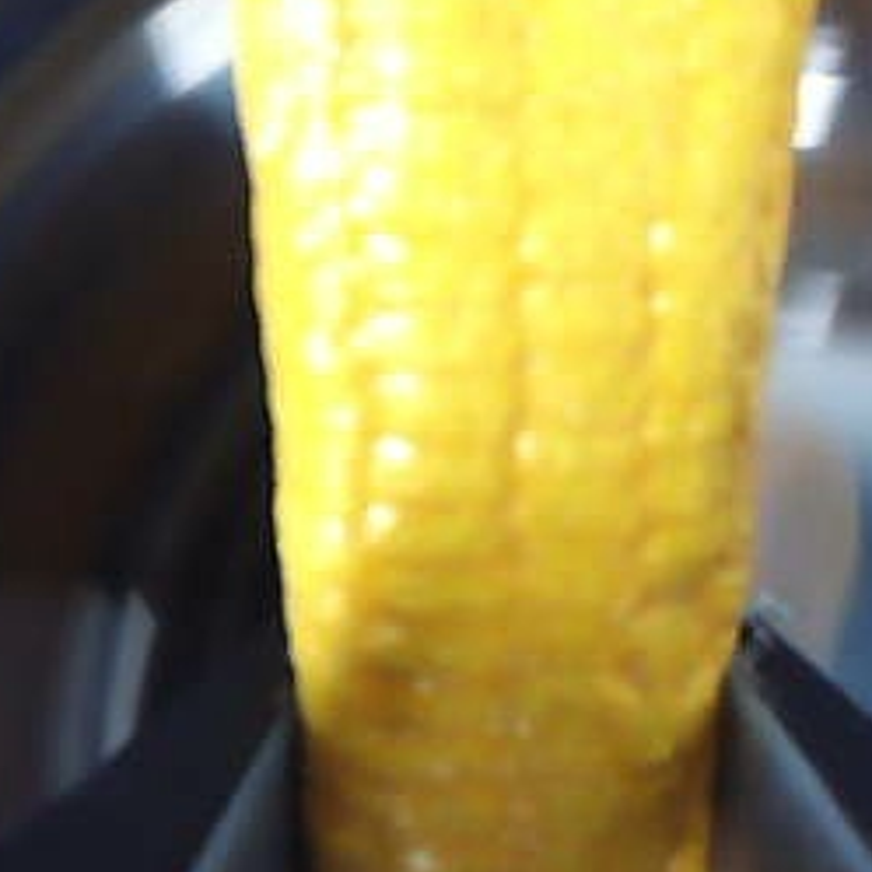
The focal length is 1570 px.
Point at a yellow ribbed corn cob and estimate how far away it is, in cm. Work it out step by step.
Location: (509, 211)
Edge pixels: (260, 332), (768, 332)
Apparent span = 768 - 260 = 508 px
True span ~ 3.2 cm
Distance = focal length * true span / apparent span = 1570 * 3.2 / 508 = 9.9 cm
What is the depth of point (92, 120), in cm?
18.9
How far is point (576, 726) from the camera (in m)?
0.102
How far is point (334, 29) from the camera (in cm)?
8.9
